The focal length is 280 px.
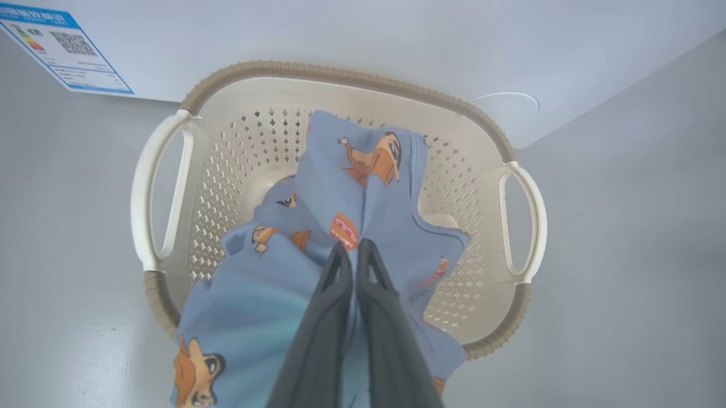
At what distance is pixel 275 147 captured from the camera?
31.4 cm

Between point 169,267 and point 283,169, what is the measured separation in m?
0.172

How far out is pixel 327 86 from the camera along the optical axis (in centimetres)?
25.2

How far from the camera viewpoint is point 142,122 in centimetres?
32.0

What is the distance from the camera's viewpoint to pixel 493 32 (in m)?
0.233

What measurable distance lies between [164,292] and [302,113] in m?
0.191

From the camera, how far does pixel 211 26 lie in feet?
0.718

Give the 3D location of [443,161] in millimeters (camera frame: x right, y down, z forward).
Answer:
(93, -38, 317)

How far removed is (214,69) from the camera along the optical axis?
265 millimetres

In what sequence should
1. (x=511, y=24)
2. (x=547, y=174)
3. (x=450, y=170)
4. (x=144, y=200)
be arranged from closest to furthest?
(x=144, y=200), (x=511, y=24), (x=450, y=170), (x=547, y=174)

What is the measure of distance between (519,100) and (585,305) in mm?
314

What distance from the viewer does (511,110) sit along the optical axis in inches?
13.88

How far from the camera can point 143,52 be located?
0.239 m

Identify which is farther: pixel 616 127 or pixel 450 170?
pixel 616 127

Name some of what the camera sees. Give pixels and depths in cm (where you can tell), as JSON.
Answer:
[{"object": "basket", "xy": [338, 75], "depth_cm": 24.2}, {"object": "blue label", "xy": [63, 47], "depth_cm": 22.5}, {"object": "clothes", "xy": [363, 187]}]

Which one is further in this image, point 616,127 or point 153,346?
point 616,127

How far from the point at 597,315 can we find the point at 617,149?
0.313m

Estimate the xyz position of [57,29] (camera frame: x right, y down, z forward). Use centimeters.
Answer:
(-24.3, -13.3, 20.5)
